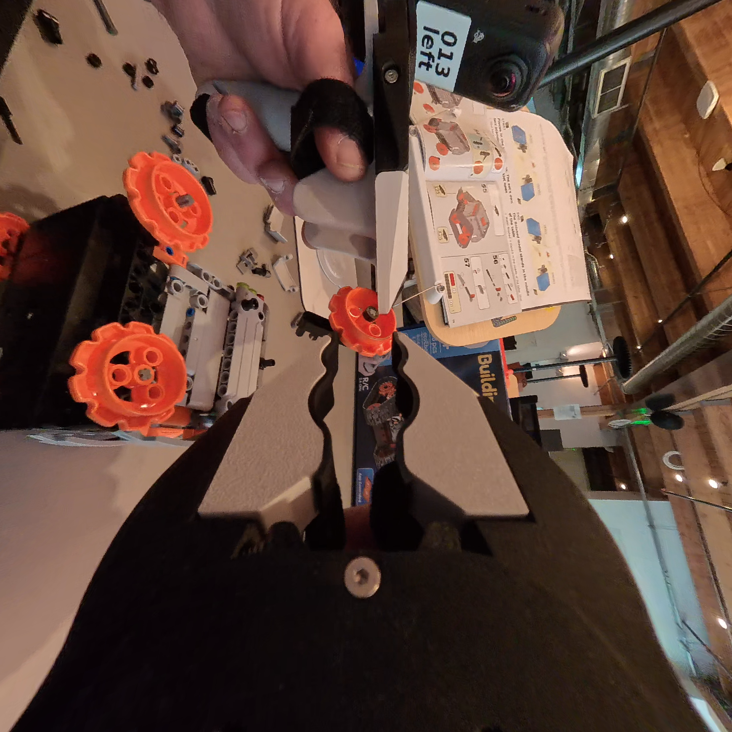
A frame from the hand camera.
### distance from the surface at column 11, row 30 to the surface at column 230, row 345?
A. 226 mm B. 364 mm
A.

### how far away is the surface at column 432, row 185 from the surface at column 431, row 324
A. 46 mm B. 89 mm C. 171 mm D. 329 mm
C.

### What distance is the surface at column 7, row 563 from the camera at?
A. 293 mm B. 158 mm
B.

